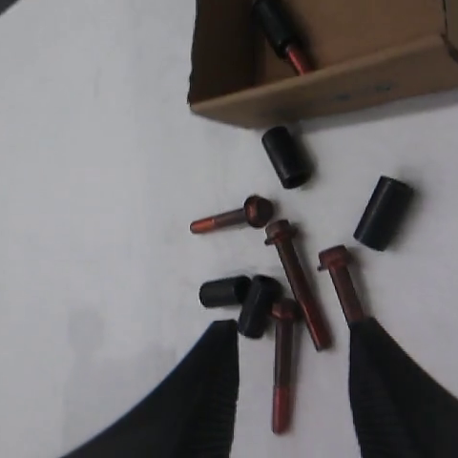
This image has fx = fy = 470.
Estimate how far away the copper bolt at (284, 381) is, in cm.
25.8
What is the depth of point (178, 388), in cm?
8.3
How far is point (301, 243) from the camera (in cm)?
26.5
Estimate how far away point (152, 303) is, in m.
0.352
